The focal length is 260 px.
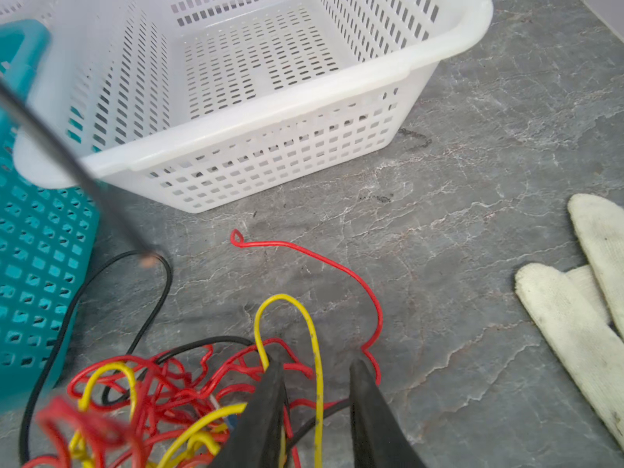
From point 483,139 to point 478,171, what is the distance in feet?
0.110

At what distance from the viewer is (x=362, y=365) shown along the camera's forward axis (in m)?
0.089

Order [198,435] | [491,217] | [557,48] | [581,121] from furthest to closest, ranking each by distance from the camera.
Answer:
[557,48] > [581,121] > [491,217] > [198,435]

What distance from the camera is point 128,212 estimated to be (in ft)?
0.812

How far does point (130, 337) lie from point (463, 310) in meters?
0.236

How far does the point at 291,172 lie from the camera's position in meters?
0.208

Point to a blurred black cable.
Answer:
(71, 168)

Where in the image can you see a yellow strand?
(318,362)

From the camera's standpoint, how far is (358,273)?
19.2 centimetres

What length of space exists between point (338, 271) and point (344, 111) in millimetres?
103

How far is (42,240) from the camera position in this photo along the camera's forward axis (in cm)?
17.7

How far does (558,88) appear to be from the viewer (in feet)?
0.772

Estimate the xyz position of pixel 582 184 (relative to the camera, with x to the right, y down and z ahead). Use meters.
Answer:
(0.206, -0.035, 0.195)

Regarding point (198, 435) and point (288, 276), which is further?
point (288, 276)

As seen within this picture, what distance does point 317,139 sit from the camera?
0.175 meters

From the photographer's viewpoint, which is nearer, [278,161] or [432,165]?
[278,161]

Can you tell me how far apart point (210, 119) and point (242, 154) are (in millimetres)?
37

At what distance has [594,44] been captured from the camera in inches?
9.92

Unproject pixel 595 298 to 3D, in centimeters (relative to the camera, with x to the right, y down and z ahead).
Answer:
(17.5, 3.7, 16.0)
